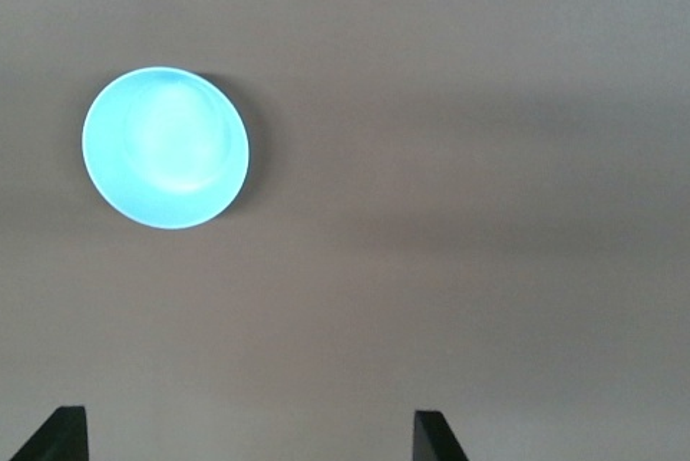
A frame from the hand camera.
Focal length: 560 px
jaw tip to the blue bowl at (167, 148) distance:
32 centimeters
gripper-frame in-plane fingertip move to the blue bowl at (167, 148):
left: 9 centimeters, up: 8 centimeters
